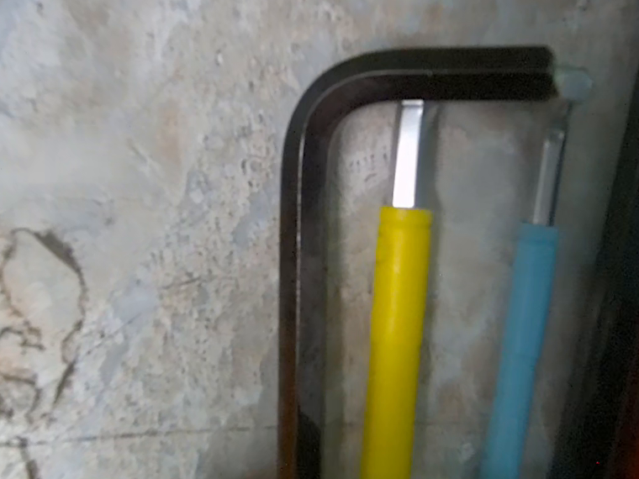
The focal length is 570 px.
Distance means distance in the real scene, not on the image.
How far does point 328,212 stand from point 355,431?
38mm

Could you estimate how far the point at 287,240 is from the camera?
97 mm

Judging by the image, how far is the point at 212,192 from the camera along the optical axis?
95 millimetres

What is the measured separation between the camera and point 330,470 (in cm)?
10.6

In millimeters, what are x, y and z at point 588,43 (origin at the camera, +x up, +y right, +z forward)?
(33, 48, 107)

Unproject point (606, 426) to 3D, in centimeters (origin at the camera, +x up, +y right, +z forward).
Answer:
(-3.2, 5.2, 11.1)

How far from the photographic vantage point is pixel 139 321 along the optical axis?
0.311 feet

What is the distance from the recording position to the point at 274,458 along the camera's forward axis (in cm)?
10.3

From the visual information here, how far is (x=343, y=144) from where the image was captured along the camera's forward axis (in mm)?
99

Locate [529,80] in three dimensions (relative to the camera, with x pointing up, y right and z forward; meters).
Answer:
(0.025, 0.034, 0.097)

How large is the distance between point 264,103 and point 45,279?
0.150 ft

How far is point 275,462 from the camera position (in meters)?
0.103

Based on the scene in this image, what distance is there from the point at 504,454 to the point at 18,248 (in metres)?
0.093

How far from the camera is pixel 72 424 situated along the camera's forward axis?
9.4 cm

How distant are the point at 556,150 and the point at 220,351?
0.228ft

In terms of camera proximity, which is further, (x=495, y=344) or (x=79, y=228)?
(x=495, y=344)

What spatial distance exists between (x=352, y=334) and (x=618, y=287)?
50 millimetres

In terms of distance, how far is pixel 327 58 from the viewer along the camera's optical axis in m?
0.097

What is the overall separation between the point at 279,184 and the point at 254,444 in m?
0.044
